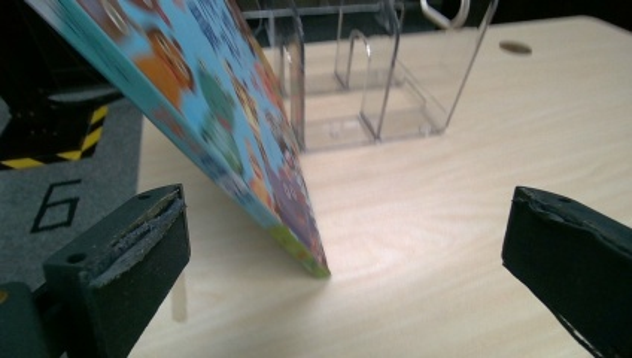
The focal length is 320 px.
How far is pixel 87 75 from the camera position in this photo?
1.426m

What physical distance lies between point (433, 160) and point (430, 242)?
0.098 meters

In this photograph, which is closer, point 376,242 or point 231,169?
point 231,169

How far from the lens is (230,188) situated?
0.139 metres

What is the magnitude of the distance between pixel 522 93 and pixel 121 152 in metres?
1.273

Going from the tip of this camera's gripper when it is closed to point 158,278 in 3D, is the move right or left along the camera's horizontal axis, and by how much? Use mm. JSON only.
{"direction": "left", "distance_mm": 45}

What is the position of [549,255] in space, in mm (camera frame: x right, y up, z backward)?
(55, -18, -76)

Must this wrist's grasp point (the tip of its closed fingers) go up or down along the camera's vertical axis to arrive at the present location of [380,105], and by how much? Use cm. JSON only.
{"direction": "up", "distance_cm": 8.3}

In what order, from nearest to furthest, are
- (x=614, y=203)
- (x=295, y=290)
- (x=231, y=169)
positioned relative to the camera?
(x=231, y=169) < (x=295, y=290) < (x=614, y=203)

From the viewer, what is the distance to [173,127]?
0.366 feet

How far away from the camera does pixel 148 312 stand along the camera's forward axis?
0.227 ft

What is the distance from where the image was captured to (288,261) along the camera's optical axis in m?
0.238

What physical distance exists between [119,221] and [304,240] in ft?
0.453

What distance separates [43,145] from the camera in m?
1.200

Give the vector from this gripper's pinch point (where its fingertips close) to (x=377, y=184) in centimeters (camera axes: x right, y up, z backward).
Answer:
(4.7, 0.3, -18.2)

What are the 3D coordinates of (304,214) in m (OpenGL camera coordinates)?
(-0.008, -0.025, -0.232)

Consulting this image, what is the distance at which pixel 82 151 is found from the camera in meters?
1.199

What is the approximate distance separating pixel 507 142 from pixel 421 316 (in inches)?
9.00

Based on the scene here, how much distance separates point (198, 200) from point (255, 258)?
0.077 m

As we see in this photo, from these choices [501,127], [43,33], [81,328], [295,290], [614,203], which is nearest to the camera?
[81,328]

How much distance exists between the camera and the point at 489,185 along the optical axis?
0.300m

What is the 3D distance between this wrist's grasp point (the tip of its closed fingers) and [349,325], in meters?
0.130

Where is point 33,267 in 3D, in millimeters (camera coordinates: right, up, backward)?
(-776, -244, -882)

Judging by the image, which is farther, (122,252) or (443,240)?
(443,240)

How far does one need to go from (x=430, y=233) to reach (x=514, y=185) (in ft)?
0.357

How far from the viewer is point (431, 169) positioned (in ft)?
1.021

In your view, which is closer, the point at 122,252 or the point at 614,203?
the point at 122,252
